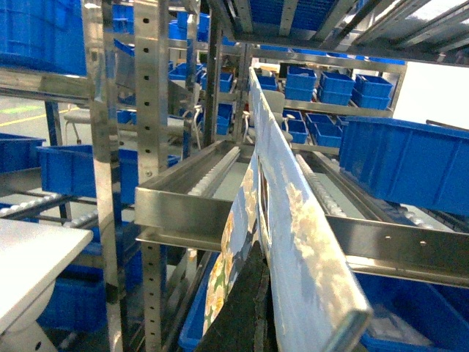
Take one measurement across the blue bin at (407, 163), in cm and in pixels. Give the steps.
Physical size ≈ 17.1 cm
Endpoints: (400, 202), (415, 123)
Size in pixels = √((415 − 400)² + (202 − 123)²) = 80 px
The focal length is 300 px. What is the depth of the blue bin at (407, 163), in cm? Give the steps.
Depth = focal length × physical size ÷ size in pixels = 300 × 17.1 ÷ 80 = 64.1 cm
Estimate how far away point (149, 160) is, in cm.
62.5
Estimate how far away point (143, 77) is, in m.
0.561
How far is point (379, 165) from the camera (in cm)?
63.3
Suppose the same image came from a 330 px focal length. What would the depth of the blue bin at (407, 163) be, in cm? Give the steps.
Depth = focal length × physical size ÷ size in pixels = 330 × 17.1 ÷ 80 = 70.5 cm
